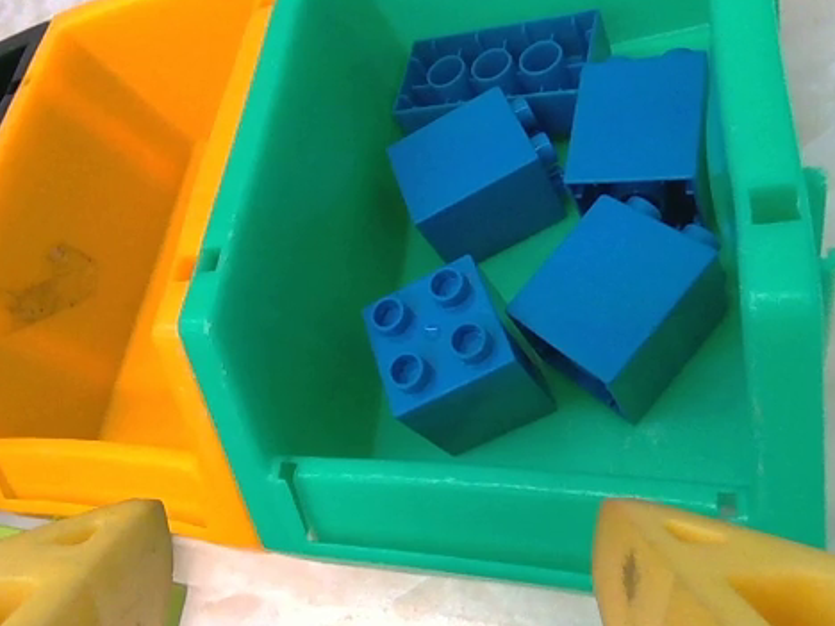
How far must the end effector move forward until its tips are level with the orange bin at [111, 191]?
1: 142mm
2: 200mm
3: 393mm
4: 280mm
2
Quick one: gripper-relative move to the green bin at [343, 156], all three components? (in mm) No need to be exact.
Left by 10mm / up by 13mm / forward by 132mm.
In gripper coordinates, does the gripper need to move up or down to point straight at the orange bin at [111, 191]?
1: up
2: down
2
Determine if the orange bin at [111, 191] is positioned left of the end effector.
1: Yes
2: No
1
